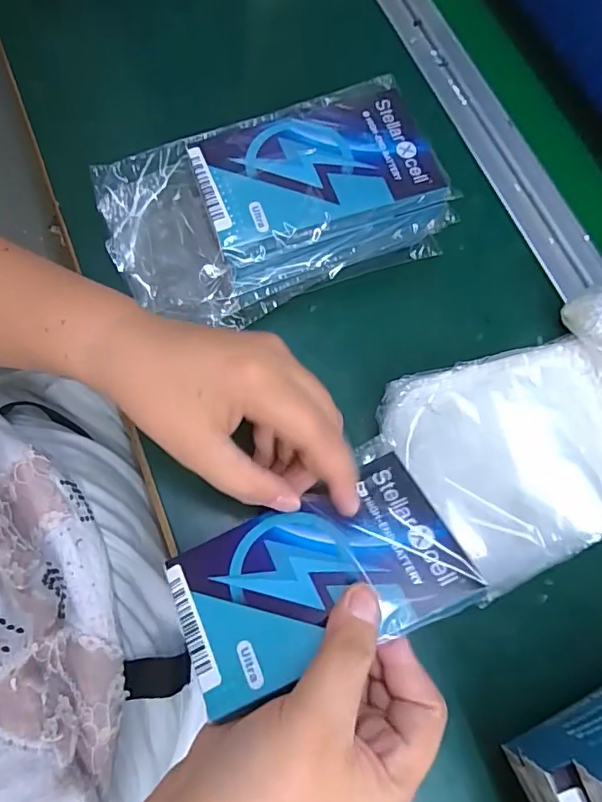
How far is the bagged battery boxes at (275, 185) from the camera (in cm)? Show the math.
Edges: (113, 265), (440, 162)
Real span ≈ 21.5 cm
Apparent span = √((440 − 113)² + (265 − 162)²) = 343 px
Focal length ≈ 520 px
Depth = focal length × real span ÷ apparent span = 520 × 21.5 ÷ 343 = 32.6 cm
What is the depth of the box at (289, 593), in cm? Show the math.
Edges: (188, 655), (448, 529)
Real span ≈ 13.6 cm
Apparent span = √((448 − 188)² + (655 − 529)²) = 289 px
Depth = focal length × real span ÷ apparent span = 520 × 13.6 ÷ 289 = 24.5 cm
